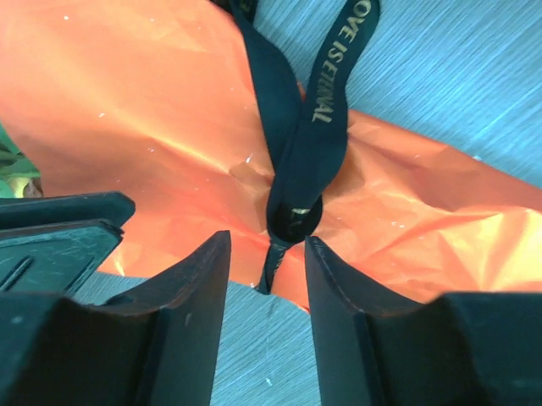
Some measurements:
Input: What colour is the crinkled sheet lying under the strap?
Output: Orange
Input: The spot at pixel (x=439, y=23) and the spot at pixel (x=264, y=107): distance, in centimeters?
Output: 11.9 centimeters
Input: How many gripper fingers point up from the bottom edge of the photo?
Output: Two gripper fingers point up from the bottom edge.
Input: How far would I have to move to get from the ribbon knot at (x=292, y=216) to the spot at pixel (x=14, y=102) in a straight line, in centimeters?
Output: 21.9 centimeters
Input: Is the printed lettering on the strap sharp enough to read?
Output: Yes, mostly readable
